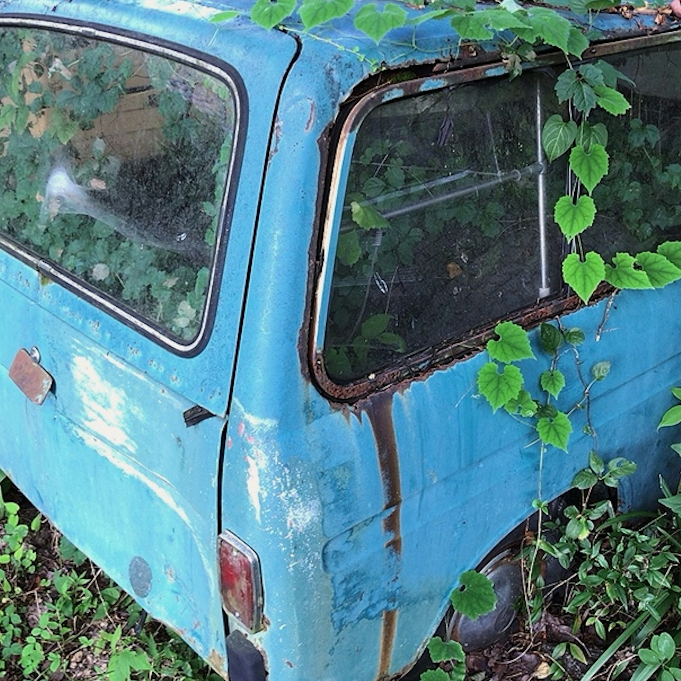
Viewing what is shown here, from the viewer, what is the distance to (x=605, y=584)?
2547mm

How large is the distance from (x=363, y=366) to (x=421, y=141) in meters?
0.47

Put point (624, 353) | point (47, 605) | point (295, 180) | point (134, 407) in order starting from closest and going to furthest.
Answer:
point (295, 180)
point (134, 407)
point (624, 353)
point (47, 605)

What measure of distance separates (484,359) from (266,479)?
603mm

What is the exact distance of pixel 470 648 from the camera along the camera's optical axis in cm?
252

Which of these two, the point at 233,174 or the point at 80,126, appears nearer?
the point at 233,174

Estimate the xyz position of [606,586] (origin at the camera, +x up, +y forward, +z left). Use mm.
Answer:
(-701, 2533, -760)

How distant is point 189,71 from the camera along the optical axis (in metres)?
1.80

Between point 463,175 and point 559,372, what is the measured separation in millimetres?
545

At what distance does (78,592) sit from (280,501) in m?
1.44

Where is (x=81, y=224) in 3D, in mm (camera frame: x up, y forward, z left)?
(280, 2163, 626)

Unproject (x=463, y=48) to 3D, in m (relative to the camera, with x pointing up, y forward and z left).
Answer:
(0.59, 1.80, -0.25)

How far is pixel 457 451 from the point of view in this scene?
196cm

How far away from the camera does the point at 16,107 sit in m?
2.37

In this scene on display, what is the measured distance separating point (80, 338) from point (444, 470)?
894 mm

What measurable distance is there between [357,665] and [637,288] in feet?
3.61

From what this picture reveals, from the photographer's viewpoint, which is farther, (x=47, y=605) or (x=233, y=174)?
(x=47, y=605)

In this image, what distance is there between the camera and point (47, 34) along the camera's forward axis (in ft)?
7.34

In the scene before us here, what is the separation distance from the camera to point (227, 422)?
1712 millimetres

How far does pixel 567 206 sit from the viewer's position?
2.03 metres

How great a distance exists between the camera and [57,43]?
2.21 meters

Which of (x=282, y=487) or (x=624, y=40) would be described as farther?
(x=624, y=40)

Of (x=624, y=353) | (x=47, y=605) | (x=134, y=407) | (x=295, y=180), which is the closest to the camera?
(x=295, y=180)
